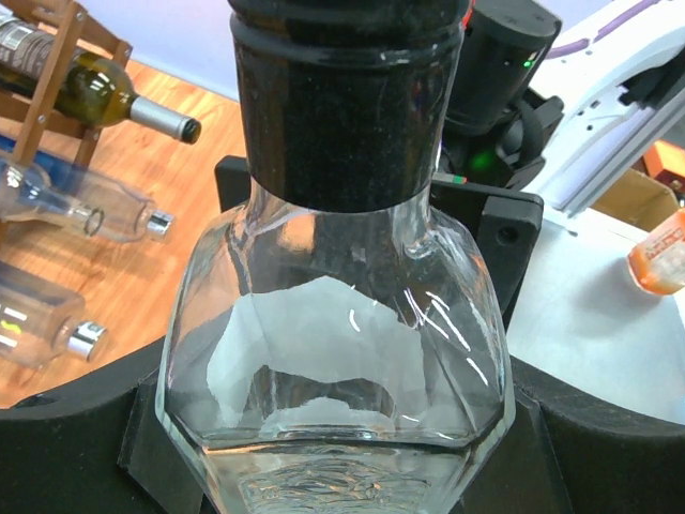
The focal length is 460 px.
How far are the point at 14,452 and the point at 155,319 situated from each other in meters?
0.51

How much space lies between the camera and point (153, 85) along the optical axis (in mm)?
760

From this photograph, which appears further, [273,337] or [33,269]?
[33,269]

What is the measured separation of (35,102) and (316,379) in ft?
1.59

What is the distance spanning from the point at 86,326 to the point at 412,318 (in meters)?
0.41

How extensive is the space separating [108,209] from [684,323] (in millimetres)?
918

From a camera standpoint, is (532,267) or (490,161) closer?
(490,161)

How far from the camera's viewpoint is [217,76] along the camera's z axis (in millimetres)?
862

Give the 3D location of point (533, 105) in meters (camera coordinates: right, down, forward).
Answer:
(0.132, -0.104, 0.319)

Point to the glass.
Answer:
(336, 354)

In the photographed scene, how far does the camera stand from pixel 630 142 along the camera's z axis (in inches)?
29.26

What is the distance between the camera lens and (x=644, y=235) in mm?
923

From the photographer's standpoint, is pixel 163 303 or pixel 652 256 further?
pixel 652 256

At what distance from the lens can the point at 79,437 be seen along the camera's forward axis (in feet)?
0.20

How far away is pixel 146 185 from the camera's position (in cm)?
63.1

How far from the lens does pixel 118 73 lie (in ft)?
1.60

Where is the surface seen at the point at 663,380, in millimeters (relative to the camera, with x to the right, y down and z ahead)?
(492, 190, 705)

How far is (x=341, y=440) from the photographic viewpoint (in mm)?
74
